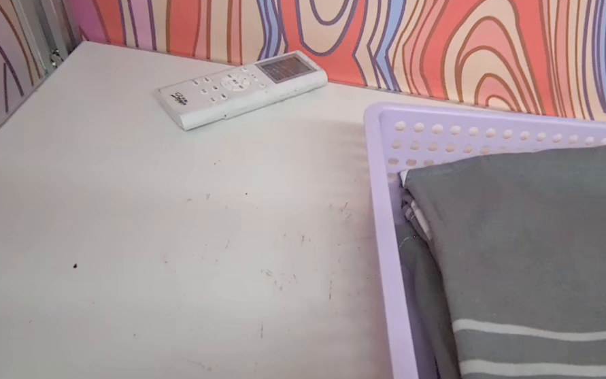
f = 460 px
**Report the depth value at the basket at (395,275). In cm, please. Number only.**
22.8

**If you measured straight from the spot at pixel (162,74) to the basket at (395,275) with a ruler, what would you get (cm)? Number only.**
35.5

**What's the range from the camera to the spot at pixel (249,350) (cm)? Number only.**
28.6

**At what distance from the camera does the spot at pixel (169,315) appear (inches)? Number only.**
12.0

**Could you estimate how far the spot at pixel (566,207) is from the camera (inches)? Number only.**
12.3

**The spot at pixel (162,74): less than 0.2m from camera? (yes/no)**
No

